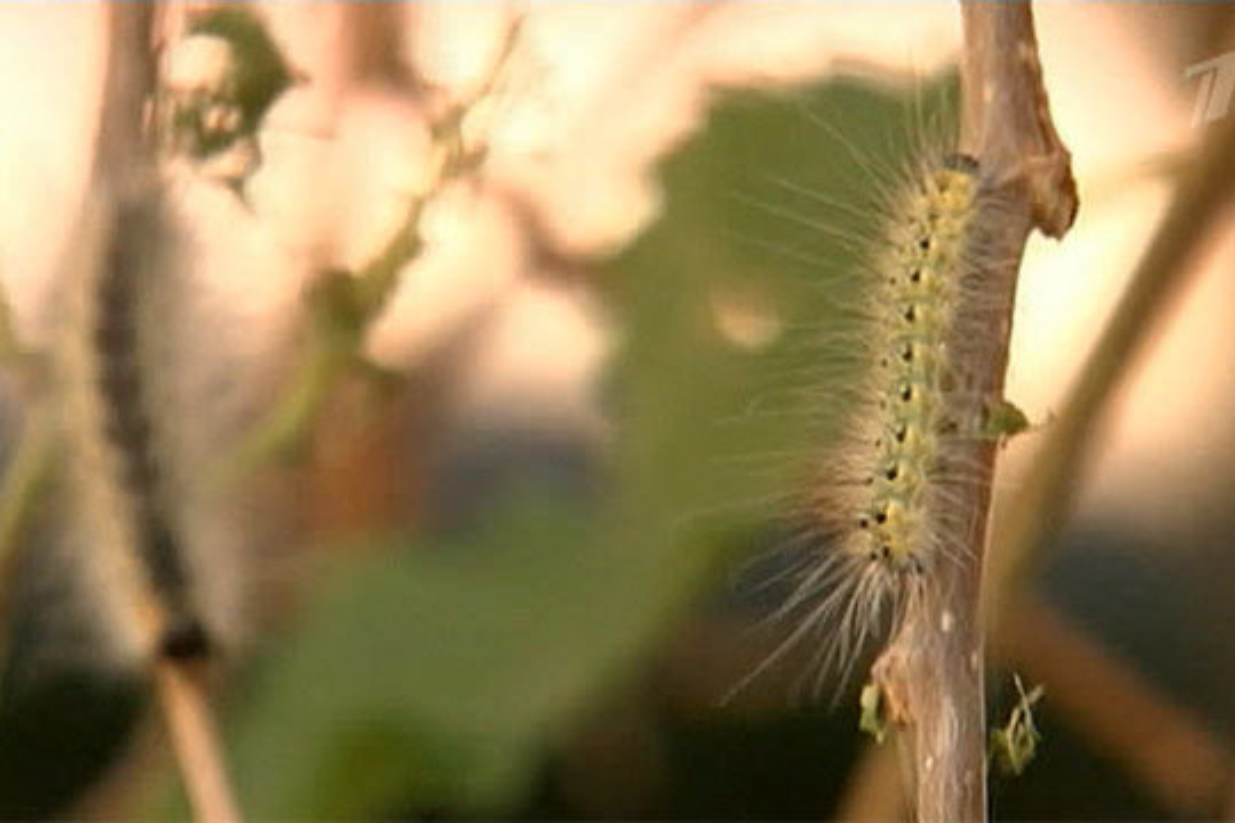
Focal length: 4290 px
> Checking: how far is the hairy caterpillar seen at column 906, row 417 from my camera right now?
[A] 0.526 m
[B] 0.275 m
B
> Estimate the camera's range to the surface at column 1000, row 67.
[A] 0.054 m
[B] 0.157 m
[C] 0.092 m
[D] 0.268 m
D
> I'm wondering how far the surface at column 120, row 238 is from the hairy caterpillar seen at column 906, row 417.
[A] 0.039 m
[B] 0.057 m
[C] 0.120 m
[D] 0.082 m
C
